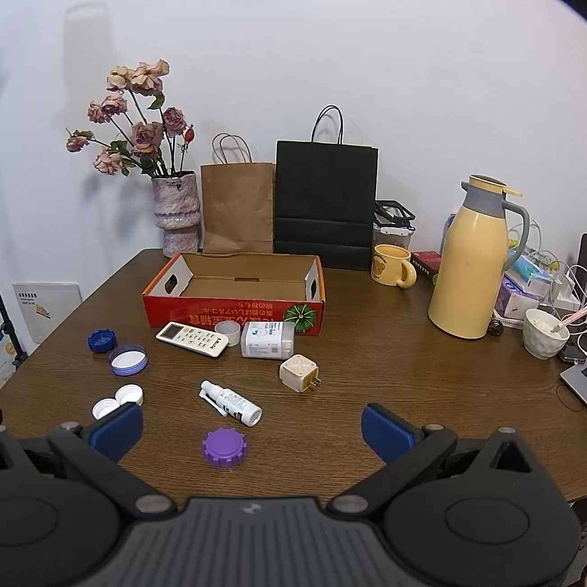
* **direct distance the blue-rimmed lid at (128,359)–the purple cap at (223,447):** 10.0 in
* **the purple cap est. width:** 2.2 in
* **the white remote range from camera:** 21.5 in
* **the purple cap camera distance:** 14.9 in
